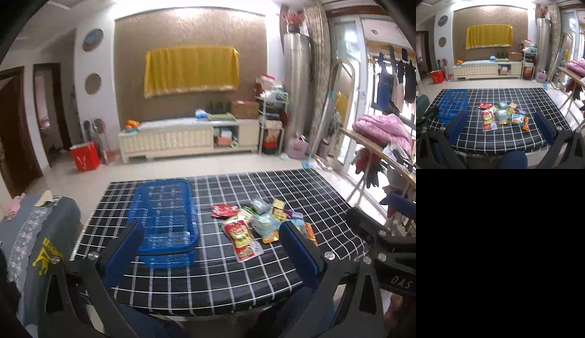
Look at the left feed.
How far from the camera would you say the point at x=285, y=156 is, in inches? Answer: 74.6
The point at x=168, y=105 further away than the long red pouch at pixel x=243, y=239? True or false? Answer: True.
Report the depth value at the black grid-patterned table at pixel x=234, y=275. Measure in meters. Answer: 0.355
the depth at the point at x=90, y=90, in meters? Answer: 1.522
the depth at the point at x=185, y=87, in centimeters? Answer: 175.3
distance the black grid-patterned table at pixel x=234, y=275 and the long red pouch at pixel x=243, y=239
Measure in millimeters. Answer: 117
